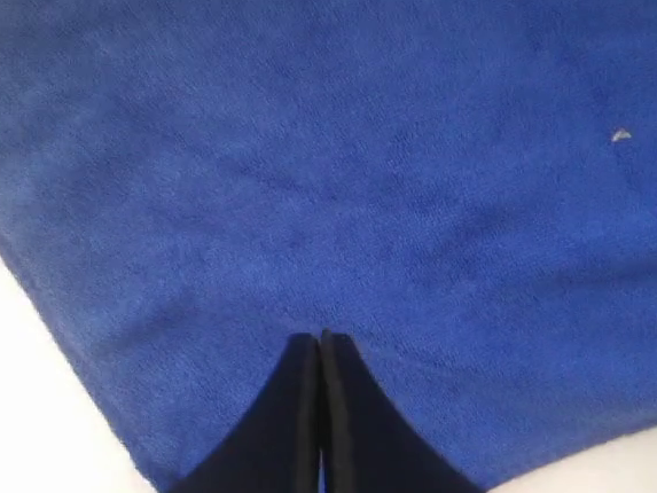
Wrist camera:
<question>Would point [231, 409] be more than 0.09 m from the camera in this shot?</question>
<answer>Yes.</answer>
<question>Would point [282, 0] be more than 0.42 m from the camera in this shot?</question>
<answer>No.</answer>
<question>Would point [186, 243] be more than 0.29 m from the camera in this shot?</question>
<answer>No.</answer>
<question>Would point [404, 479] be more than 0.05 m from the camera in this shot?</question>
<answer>Yes.</answer>
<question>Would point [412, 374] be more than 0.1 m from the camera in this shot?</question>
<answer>Yes.</answer>
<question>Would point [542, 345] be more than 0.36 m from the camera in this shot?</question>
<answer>No.</answer>
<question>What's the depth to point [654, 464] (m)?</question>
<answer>0.195</answer>
